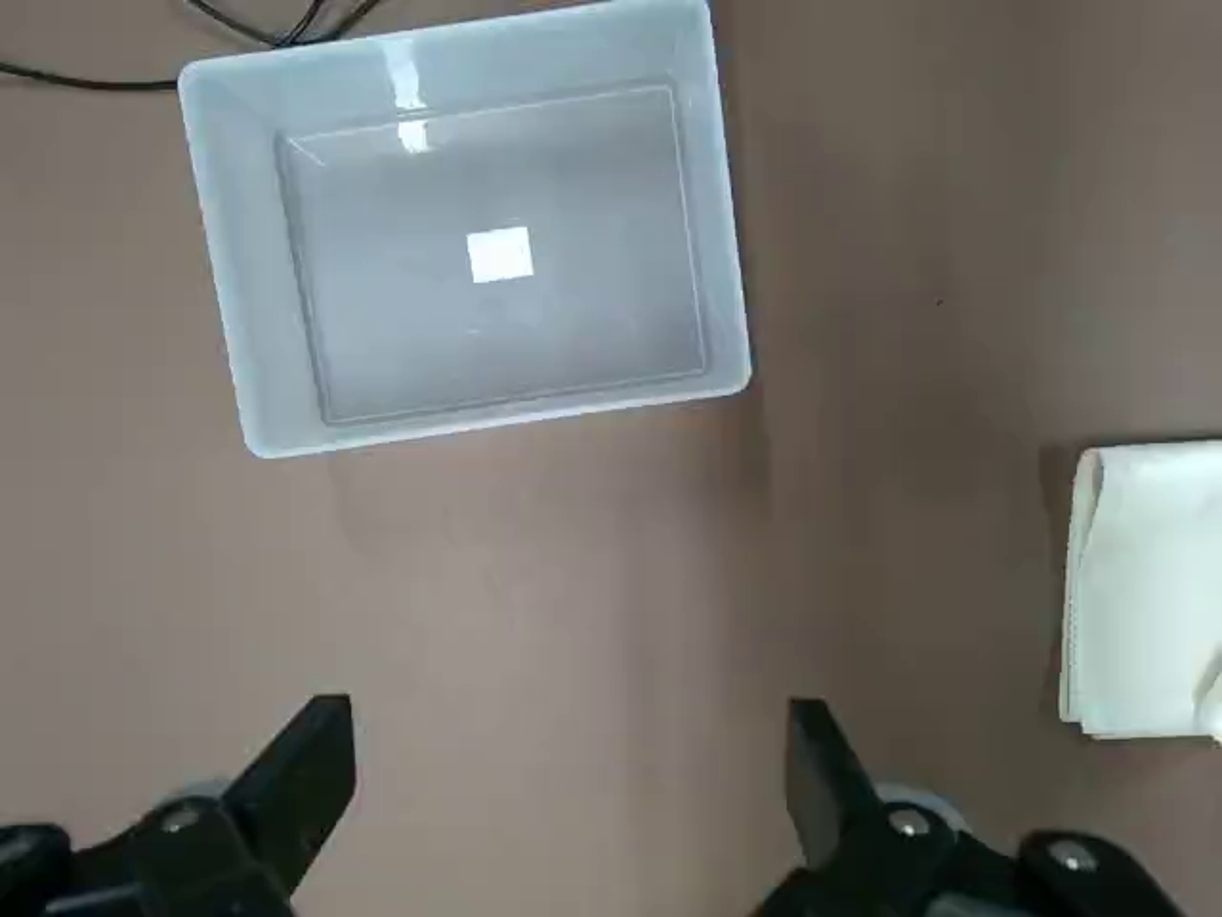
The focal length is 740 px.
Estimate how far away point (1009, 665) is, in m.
0.581
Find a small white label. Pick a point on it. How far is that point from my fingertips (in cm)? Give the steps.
Where the fingertips would meet: pixel (575, 709), depth ≈ 15.6 cm
Small white label: pixel (503, 249), depth ≈ 55.3 cm
Ahead = object depth − fingertip depth = 55.3 − 15.6 = 39.7 cm
Right of the fingertips ≈ -7.5 cm
Down from the fingertips ≈ -21.5 cm
Distance = √(ahead² + right² + down²) = √(39.7² + (-7.5)² + (-21.5)²) = 45.8 cm
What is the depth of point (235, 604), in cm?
57.6
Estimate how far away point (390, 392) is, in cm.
56.5
